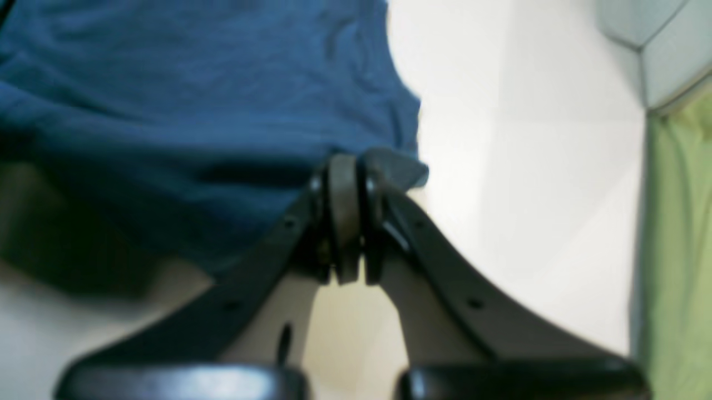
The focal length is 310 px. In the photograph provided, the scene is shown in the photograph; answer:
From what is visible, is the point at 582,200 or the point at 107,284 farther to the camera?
the point at 582,200

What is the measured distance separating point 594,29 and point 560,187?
0.813 feet

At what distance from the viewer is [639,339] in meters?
0.26

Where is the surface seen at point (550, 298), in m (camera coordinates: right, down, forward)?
(0.164, 0.083, 0.258)

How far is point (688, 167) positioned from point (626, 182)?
8.9 cm

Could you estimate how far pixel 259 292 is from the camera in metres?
0.06

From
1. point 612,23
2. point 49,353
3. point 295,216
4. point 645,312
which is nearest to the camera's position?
point 295,216

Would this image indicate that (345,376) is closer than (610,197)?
Yes

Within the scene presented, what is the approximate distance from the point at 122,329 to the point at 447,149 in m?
0.28

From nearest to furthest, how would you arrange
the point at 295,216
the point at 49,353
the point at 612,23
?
the point at 295,216 < the point at 49,353 < the point at 612,23

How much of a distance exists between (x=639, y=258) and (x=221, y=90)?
0.42 meters

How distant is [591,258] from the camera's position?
27.8 cm

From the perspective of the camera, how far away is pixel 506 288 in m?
0.25

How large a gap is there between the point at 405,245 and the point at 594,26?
1.601 ft

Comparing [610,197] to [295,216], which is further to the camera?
[610,197]

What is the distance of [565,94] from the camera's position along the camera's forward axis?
13.44 inches

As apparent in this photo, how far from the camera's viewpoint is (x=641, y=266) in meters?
0.28

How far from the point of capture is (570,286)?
26.5cm

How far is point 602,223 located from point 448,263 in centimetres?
31.3

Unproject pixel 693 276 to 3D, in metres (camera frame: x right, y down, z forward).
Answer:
(0.323, 0.073, 0.286)

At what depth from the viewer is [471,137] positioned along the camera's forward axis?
297 millimetres

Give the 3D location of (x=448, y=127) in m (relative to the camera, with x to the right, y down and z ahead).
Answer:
(0.089, -0.071, 0.296)

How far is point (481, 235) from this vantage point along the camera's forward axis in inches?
10.45
